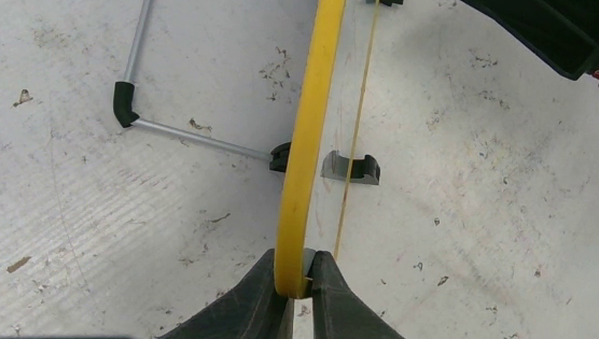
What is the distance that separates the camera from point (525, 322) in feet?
1.192

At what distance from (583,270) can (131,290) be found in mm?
370

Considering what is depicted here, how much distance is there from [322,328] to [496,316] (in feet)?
1.057

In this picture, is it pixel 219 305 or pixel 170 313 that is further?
pixel 170 313

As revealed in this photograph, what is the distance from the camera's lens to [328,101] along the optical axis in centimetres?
9.9

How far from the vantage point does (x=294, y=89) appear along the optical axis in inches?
12.82

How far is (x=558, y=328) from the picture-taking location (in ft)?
1.228

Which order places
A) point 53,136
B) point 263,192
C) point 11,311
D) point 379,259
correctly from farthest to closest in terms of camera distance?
point 379,259 → point 263,192 → point 53,136 → point 11,311

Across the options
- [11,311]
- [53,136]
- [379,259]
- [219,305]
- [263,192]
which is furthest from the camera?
[379,259]

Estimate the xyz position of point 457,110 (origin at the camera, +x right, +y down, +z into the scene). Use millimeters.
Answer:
(126, -47, 372)

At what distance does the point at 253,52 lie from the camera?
1.051 ft

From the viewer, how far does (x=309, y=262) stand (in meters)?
0.117

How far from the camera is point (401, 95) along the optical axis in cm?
35.6

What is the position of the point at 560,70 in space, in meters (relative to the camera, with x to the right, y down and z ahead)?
(0.131, -0.050, 0.232)

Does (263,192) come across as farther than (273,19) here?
No

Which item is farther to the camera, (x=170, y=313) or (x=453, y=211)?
(x=453, y=211)

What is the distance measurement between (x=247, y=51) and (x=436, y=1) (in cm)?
16.8

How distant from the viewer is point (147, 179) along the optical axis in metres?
0.284

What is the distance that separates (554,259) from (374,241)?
0.175 m

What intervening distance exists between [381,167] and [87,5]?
21.5 cm

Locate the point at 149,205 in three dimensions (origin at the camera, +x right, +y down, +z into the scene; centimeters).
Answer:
(-9.0, 2.2, 28.2)

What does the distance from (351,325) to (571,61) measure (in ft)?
0.680

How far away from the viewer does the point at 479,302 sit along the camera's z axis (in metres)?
0.351
